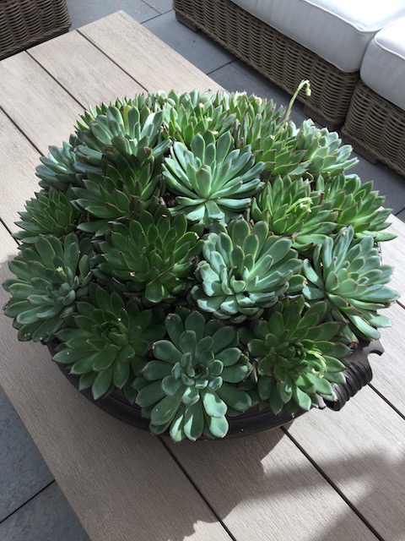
3D dist the green leaf at (102, 383) to the echeveria rosette at (193, 379) - 11 centimeters.
camera range to the green leaf at (102, 383) - 89 centimeters.
estimated depth of the echeveria rosette at (193, 379) - 87 centimeters.
Distance (the planter at (252, 416), point (3, 192)) - 69 centimeters.
the planter at (252, 416) z distance from camera - 91 centimeters.
depth to point (202, 200) - 93 centimeters.
point (210, 394) range from camera - 87 centimeters.
deeper of point (241, 336) and point (3, 192) - Point (3, 192).
